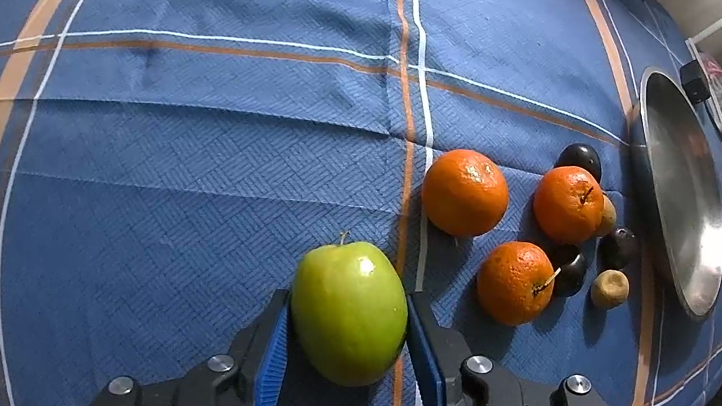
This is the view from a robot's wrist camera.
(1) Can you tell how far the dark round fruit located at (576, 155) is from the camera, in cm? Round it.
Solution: Approximately 16 centimeters.
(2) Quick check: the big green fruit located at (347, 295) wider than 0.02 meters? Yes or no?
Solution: Yes.
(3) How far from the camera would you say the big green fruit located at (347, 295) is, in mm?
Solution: Approximately 97 millimeters.
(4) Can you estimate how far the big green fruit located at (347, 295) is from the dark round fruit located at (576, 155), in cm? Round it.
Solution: Approximately 15 centimeters.
